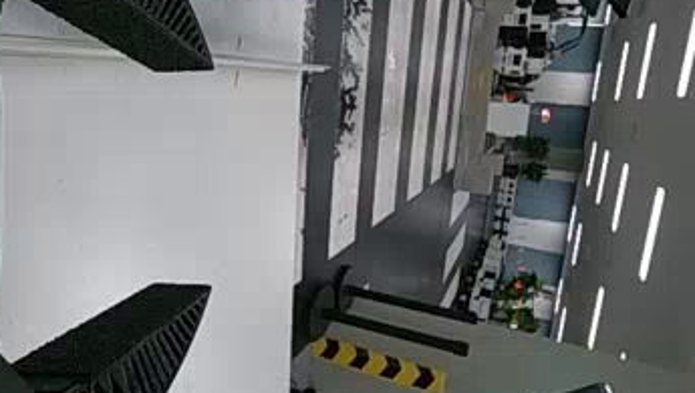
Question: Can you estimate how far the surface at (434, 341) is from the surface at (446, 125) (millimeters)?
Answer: 3461 mm.

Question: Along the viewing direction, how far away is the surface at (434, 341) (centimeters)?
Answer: 232.8 cm.

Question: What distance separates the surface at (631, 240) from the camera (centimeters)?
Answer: 640.1 cm.

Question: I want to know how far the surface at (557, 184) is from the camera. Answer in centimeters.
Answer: 1304.6 cm.

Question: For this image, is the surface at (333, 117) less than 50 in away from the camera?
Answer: No.

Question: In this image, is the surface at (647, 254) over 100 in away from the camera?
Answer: Yes.

